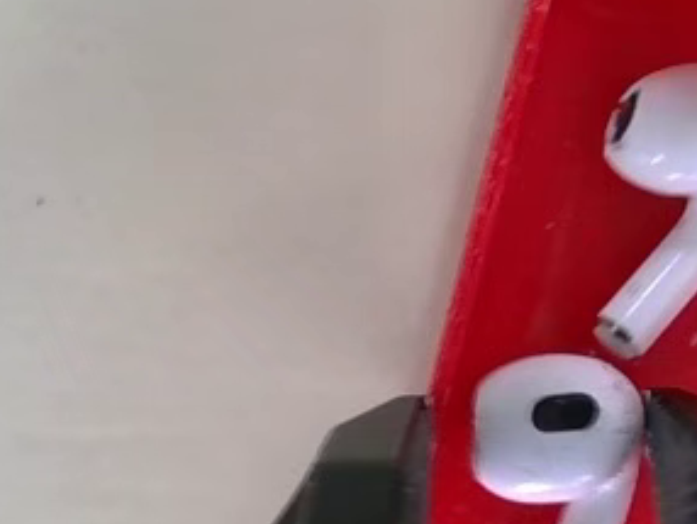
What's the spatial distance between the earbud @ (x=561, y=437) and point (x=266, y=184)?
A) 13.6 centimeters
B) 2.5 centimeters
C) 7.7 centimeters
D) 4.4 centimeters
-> D
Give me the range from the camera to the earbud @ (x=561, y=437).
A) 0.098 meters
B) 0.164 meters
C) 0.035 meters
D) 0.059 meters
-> A
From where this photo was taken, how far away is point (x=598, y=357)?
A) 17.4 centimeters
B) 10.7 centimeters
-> B
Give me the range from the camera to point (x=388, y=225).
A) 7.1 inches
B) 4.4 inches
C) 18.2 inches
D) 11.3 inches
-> B
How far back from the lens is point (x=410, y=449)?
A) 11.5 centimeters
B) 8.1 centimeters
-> B
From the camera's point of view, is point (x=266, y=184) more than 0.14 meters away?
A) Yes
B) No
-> B
